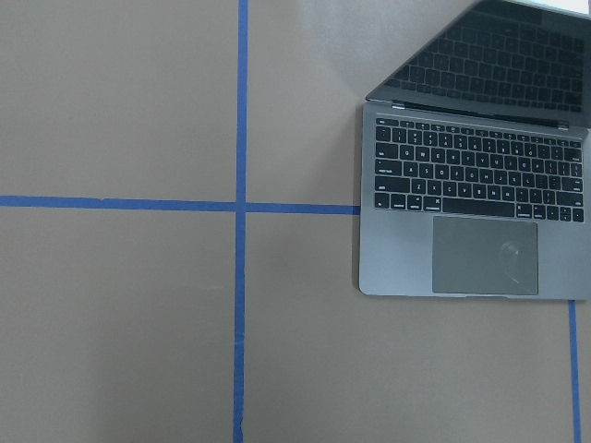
farther from viewpoint the spot at (33,216) vs the spot at (375,153): spot at (375,153)
farther from viewpoint the spot at (405,137) vs the spot at (142,335): spot at (405,137)
the spot at (290,81) camera distance (inches): 18.4
the spot at (248,309) z-depth (inches): 17.2
